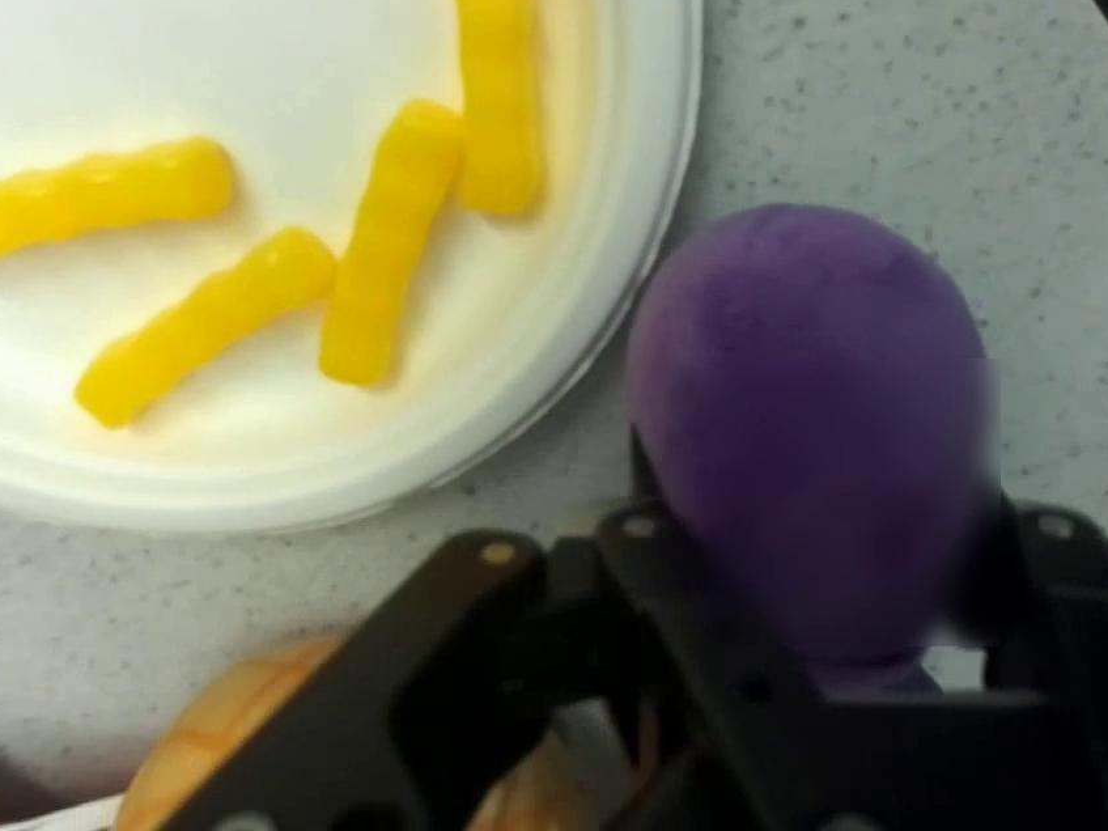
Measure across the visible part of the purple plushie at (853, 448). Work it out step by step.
Physical size ~ 5.3 cm
Opposite edges: (645, 459), (992, 441)
Apparent size = sqrt((992 - 645)**2 + (459 - 441)**2) = 347 px
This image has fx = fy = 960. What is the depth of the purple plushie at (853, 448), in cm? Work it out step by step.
Distance from the camera = focal length * physical size / apparent size = 960 * 5.3 / 347 = 14.7 cm
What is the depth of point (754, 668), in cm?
9.2
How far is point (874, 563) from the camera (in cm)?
14.1
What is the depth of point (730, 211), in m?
0.172
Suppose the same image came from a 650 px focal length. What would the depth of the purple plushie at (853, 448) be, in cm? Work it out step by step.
Distance from the camera = focal length * physical size / apparent size = 650 * 5.3 / 347 = 9.9 cm
